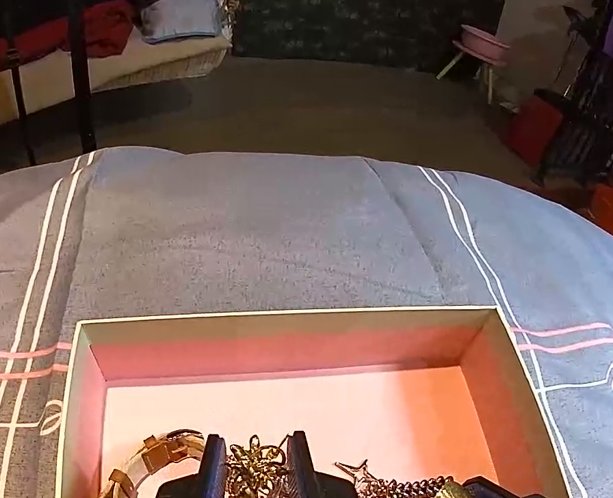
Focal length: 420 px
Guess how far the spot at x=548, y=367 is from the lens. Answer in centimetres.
The camera is 24.4 centimetres from the spot at x=548, y=367.

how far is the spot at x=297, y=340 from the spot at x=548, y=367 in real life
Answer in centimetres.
Approximately 18.2 centimetres.

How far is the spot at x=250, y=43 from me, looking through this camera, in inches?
82.7 inches.

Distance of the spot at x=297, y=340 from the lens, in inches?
Approximately 7.3 inches.

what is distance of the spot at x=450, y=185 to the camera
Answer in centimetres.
Estimated at 37.9 centimetres.

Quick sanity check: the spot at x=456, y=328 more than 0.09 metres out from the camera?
yep

